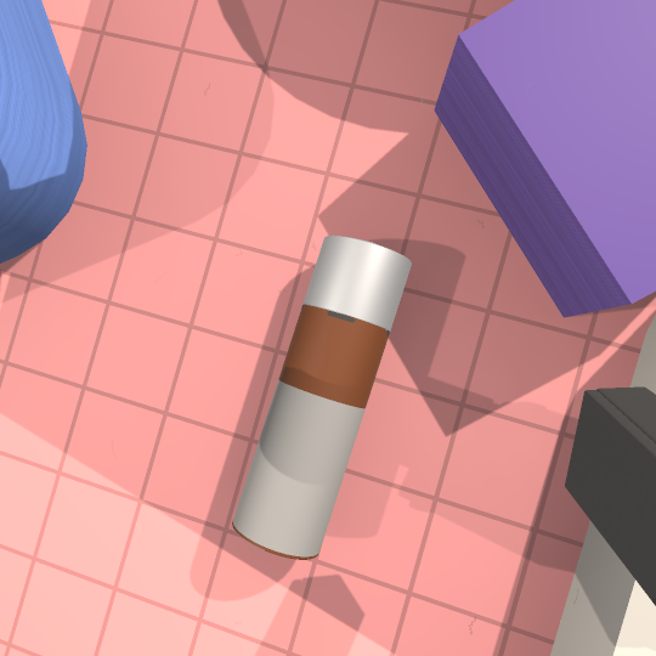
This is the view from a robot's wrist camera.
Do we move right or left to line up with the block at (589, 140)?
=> right
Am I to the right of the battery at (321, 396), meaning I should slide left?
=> no
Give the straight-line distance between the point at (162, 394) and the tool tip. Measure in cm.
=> 6.9
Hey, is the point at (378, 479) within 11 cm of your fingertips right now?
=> yes
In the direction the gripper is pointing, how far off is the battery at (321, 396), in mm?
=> 35
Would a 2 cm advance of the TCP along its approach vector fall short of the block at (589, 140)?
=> yes
